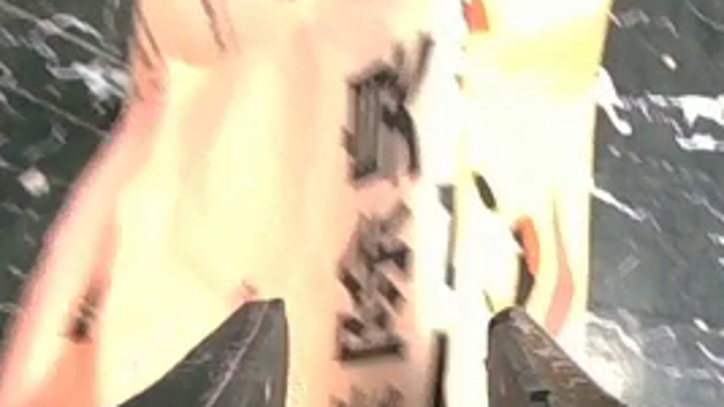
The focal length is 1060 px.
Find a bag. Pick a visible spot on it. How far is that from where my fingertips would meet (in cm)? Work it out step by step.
Where the fingertips would meet: at (383, 334), depth ≈ 14.9 cm
Bag: at (353, 139), depth ≈ 18.5 cm
Forward = object depth - fingertip depth = 18.5 - 14.9 = 3.6 cm
Right of the fingertips ≈ -0.6 cm
Down from the fingertips ≈ -2.9 cm
Total distance = √(forward² + right² + down²) = √(3.6² + (-0.6)² + (-2.9)²) = 4.7 cm
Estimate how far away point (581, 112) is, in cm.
28.1
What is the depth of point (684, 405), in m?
0.352
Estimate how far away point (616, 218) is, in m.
0.359
